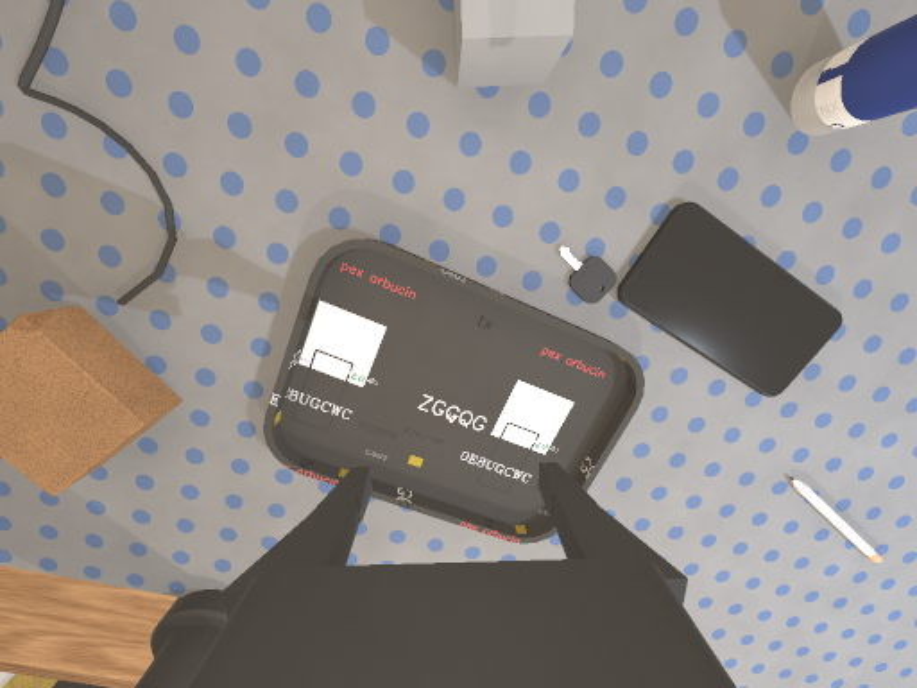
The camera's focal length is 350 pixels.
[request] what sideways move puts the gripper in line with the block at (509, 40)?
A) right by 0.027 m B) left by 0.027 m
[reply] A) right by 0.027 m
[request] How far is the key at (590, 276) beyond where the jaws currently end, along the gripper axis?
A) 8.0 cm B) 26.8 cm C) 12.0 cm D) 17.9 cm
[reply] C) 12.0 cm
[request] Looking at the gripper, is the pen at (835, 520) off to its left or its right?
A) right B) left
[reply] A) right
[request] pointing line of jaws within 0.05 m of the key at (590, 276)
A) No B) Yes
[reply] A) No
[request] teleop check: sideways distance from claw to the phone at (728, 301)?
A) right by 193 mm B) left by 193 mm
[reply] A) right by 193 mm
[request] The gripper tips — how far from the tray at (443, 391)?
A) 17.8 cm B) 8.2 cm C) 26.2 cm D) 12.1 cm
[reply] D) 12.1 cm
